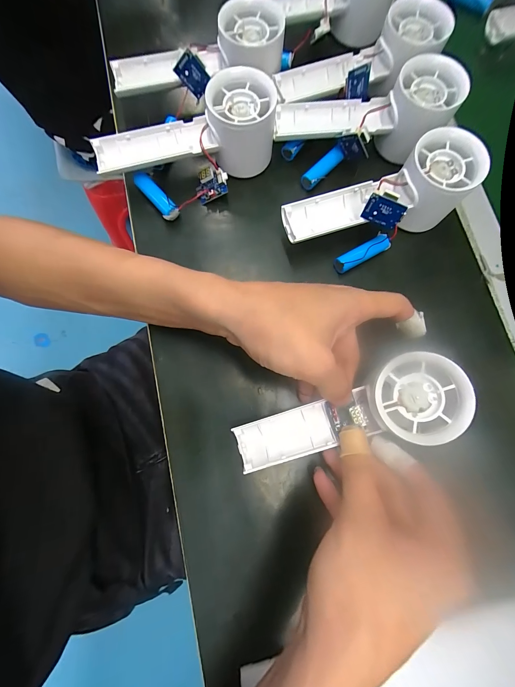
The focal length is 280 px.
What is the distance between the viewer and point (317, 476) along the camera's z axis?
0.661ft

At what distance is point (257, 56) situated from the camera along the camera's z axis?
256 mm

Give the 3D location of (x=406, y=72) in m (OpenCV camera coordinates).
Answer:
(0.128, -0.232, 0.244)

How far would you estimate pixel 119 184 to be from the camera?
0.644 m

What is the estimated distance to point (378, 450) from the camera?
0.187 metres

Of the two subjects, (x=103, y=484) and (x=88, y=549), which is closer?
(x=88, y=549)

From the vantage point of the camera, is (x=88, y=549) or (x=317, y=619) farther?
(x=88, y=549)

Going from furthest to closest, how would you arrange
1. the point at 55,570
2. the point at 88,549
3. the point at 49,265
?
1. the point at 88,549
2. the point at 55,570
3. the point at 49,265

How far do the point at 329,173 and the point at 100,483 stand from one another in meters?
0.411

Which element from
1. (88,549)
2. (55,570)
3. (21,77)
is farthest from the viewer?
(21,77)

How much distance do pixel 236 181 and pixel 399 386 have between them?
0.772 ft

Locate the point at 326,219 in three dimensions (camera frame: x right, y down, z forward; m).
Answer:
(0.062, -0.110, 0.251)

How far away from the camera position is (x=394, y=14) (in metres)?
0.260

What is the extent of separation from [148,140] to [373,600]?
361 mm

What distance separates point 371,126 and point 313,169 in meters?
0.058

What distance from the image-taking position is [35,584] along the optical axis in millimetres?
232

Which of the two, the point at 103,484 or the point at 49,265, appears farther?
the point at 103,484

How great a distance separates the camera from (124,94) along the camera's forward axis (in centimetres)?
26.4

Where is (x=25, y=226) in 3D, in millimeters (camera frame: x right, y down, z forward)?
(-176, -88, 214)

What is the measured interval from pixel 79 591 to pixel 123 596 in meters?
0.097

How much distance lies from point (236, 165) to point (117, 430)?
339mm

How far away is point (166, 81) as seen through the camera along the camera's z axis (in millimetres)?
263

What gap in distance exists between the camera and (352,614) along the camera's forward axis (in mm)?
129
